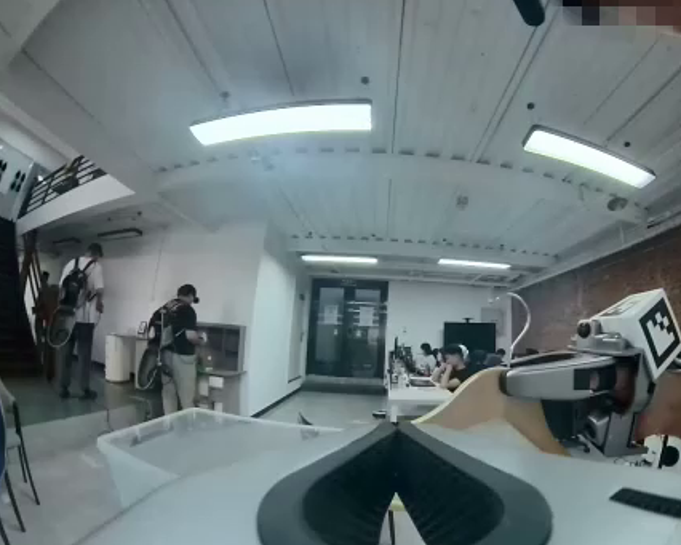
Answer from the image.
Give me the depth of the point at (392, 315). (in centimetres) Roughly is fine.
470cm
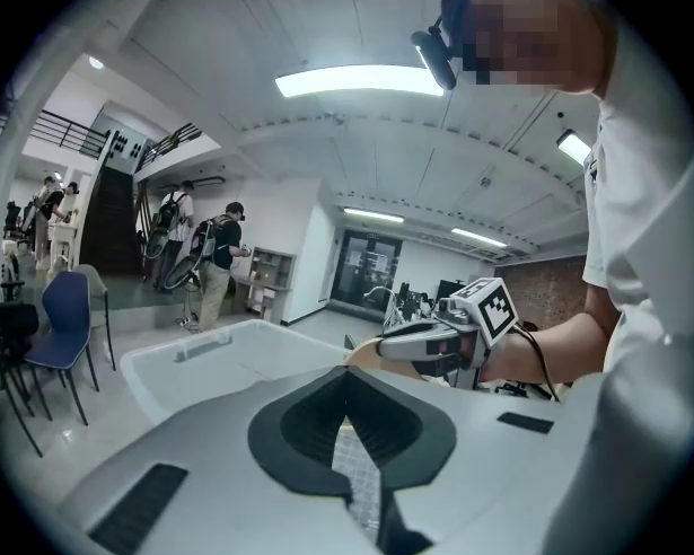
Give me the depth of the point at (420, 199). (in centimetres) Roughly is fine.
291cm
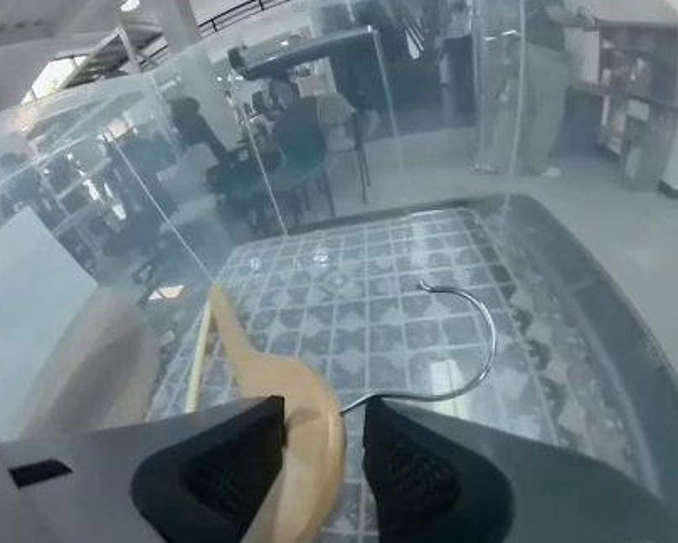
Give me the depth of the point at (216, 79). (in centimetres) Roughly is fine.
25cm
